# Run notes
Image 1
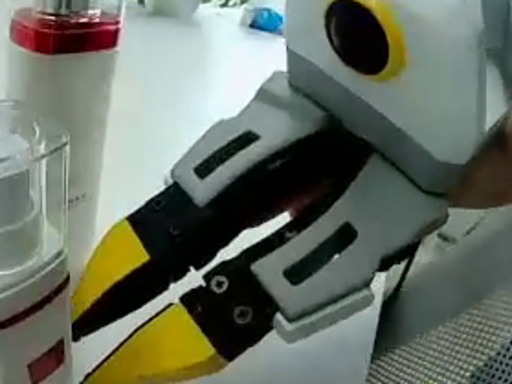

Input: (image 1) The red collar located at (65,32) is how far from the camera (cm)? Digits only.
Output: 11.5
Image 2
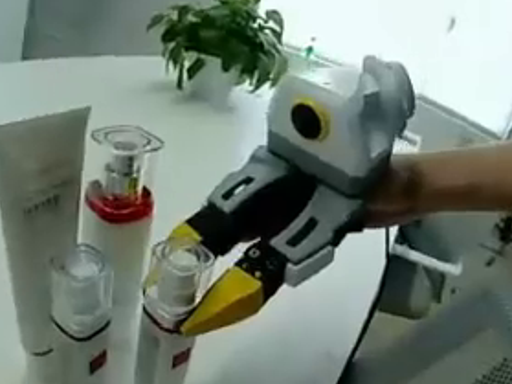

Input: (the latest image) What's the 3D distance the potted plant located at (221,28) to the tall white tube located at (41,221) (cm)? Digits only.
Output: 88.0
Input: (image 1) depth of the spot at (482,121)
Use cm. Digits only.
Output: 9.2
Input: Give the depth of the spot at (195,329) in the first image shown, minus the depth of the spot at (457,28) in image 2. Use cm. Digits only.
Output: -187.3
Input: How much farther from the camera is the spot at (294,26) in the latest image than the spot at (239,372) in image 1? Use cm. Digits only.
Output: 223.7
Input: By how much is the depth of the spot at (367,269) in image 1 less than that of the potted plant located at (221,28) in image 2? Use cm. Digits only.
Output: 82.7
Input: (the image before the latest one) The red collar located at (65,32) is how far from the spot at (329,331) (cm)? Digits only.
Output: 20.3
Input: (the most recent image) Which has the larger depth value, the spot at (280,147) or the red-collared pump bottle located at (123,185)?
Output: spot at (280,147)
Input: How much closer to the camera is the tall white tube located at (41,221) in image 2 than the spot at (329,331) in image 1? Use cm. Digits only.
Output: 4.2
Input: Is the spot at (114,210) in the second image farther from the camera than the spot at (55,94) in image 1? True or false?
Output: true
